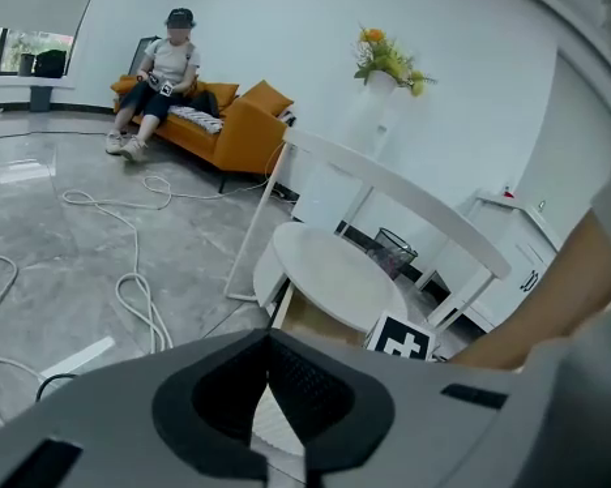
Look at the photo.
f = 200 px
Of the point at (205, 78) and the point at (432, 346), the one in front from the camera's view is the point at (432, 346).
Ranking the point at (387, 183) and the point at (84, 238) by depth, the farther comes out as the point at (84, 238).
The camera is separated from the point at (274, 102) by 123.0 cm.
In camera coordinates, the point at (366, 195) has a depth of 138.7 cm.
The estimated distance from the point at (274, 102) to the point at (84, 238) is 142.4 cm.
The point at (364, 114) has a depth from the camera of 42.5 cm.
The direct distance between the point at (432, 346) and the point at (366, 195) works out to 131.9 cm.
